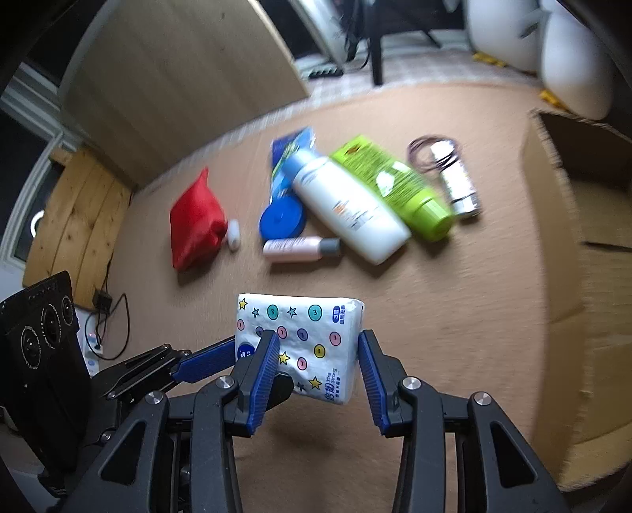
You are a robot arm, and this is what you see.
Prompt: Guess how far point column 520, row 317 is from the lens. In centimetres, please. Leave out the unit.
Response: 12.9

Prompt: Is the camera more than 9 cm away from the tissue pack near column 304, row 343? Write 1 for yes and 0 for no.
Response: 1

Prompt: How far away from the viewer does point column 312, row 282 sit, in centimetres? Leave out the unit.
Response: 21.3

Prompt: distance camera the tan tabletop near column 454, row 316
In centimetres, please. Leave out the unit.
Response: 15.4

